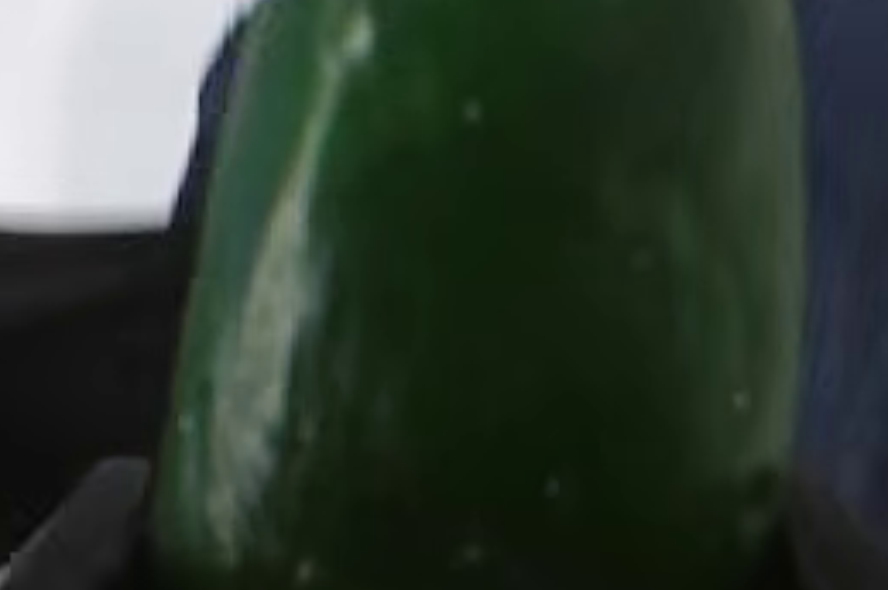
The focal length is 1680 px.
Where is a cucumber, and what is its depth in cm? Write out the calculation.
Location: (468, 492)
Edge pixels: (179, 365), (787, 452)
Span in pixels = √((787 - 179)² + (452 - 365)²) = 614 px
Real span ≈ 3.7 cm
Depth = focal length · real span / span in pixels = 1680 · 3.7 / 614 = 10.1 cm
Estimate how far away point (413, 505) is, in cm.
9.5
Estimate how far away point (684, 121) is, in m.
0.093
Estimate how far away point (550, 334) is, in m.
0.093
